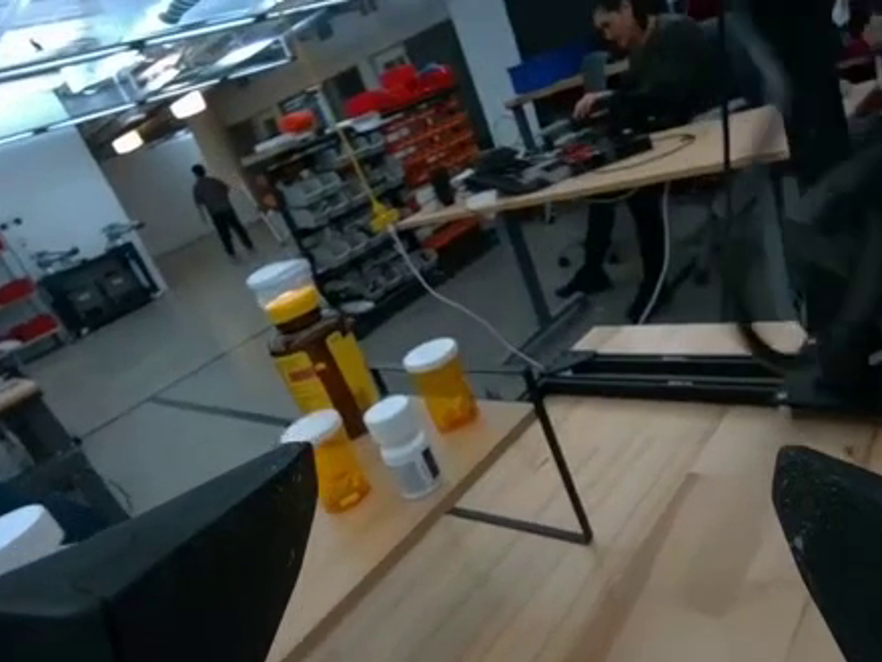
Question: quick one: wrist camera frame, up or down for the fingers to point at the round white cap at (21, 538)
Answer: Down.

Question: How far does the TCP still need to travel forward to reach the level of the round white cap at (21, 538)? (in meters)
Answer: 0.171 metres.

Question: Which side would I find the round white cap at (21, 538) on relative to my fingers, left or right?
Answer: Left.

